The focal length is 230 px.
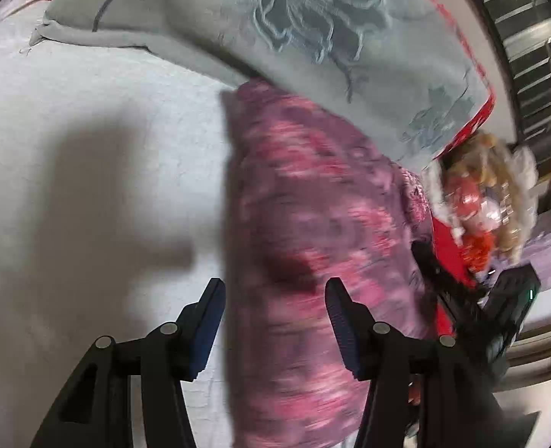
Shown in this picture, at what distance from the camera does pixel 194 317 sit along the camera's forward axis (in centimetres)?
8.2

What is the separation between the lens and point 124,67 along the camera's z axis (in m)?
0.166

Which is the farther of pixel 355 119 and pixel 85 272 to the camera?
pixel 355 119

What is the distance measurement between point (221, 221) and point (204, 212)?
0.015m

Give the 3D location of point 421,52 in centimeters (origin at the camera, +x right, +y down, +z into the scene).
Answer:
(19.6, -23.1, 20.5)

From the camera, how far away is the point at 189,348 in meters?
0.067

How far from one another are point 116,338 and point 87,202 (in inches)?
3.80

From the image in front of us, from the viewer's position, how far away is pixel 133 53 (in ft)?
0.572

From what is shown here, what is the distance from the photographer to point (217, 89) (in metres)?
0.225

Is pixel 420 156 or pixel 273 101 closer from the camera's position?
pixel 273 101

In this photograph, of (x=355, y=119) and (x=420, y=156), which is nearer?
(x=355, y=119)

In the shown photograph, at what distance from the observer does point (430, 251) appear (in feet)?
0.655

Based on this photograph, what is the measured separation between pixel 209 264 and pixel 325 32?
265mm

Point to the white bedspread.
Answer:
(77, 163)

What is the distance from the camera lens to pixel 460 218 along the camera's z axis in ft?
2.106

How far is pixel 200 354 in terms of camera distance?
72 millimetres

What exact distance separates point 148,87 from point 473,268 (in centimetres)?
106.8

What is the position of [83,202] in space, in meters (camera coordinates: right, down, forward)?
(-0.138, -0.015, 0.127)
